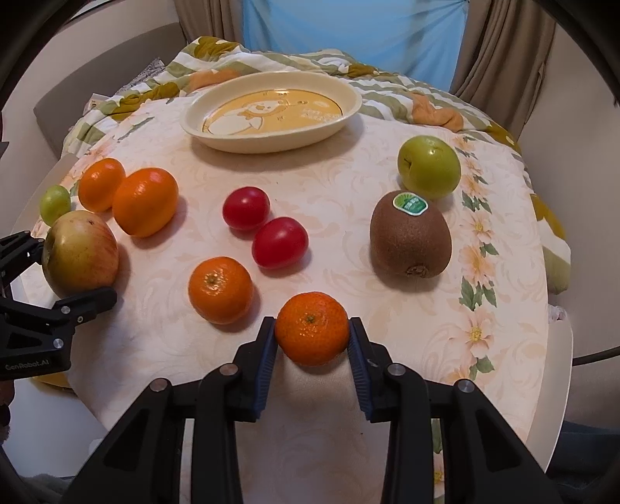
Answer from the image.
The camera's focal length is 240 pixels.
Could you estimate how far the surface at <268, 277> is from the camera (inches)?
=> 5.8
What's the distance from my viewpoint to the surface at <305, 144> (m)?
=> 0.196
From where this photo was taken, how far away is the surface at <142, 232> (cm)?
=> 14.6
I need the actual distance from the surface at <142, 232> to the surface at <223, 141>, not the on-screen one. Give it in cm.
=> 9.8
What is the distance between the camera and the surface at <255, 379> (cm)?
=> 7.3
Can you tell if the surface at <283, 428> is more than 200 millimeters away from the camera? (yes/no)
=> No
